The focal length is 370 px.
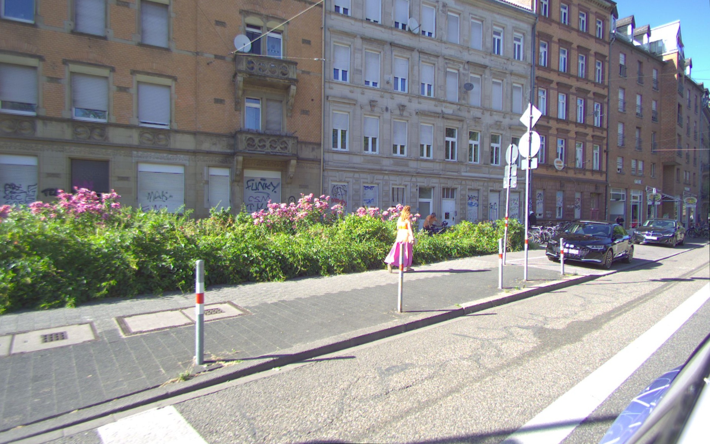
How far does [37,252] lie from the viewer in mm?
5738

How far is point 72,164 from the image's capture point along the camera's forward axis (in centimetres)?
1488

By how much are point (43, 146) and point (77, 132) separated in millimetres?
1240

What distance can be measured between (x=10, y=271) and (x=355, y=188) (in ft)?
50.9

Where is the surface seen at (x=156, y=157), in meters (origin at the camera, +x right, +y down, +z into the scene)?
(-8.37, -2.52, 15.86)

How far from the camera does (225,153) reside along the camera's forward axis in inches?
663

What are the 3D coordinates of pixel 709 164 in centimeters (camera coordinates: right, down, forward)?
(4268, -607, 4356)

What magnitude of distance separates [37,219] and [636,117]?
3947cm

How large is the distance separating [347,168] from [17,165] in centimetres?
1373

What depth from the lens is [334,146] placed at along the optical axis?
22.8 m

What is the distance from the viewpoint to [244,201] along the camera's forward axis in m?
17.5

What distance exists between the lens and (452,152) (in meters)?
22.6

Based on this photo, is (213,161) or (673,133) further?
(673,133)

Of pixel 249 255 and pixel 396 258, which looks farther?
pixel 396 258

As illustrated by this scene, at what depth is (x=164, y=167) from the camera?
53.0 ft

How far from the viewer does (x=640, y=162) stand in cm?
3160

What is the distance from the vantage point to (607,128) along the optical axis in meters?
28.9

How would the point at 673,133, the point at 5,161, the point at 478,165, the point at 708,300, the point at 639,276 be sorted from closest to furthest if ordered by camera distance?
the point at 708,300, the point at 639,276, the point at 5,161, the point at 478,165, the point at 673,133

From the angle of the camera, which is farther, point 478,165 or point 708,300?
point 478,165

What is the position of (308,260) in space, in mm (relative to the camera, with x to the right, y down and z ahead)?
(-989, 977, 8723)

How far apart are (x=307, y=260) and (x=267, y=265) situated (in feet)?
3.32

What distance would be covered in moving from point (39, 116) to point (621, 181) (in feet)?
123

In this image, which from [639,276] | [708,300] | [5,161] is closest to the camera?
[708,300]
